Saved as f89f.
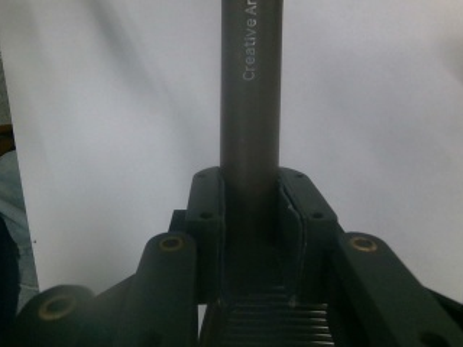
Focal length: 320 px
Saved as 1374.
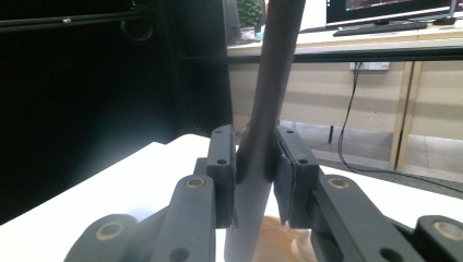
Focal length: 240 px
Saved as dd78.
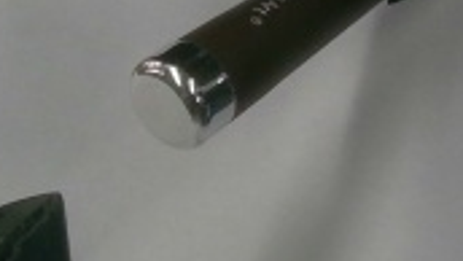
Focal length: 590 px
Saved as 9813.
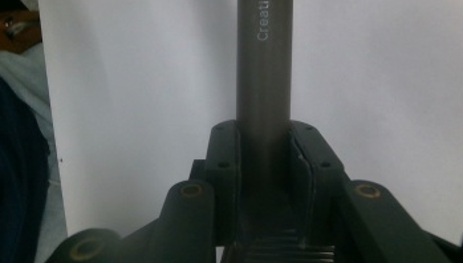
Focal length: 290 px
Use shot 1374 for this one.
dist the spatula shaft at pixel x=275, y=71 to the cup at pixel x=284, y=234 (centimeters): 18
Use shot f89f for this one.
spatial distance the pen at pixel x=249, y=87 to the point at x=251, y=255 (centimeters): 4
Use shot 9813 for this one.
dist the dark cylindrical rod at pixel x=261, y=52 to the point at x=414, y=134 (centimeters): 13
